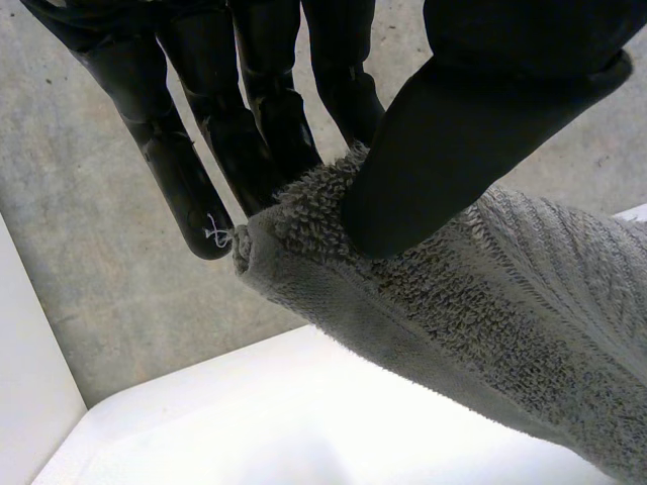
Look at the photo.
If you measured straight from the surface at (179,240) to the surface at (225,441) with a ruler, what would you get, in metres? 0.327 metres.
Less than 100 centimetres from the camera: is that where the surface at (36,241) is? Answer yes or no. Yes.
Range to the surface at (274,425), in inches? 15.7 inches.
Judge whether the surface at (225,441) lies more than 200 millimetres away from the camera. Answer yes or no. Yes.
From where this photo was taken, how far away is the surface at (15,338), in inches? 19.8 inches.
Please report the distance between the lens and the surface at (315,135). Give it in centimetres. 63.7 centimetres.
